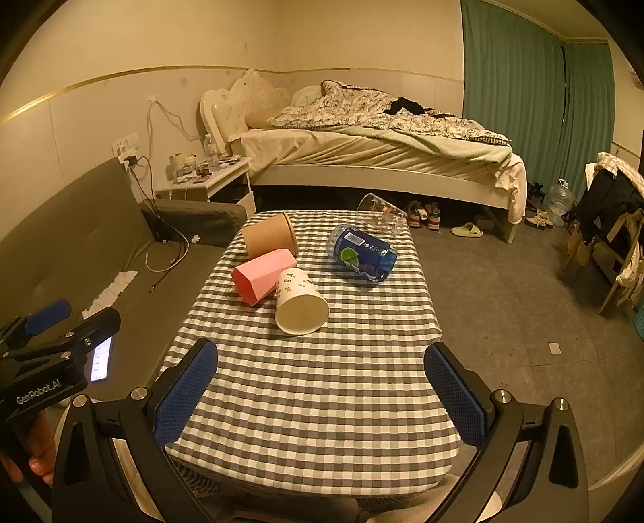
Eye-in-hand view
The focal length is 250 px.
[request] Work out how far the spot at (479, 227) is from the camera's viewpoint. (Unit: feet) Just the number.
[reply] 4.9
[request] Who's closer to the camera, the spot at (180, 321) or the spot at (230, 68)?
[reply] spot at (180, 321)
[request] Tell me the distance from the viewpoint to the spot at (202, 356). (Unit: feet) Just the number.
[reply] 0.3
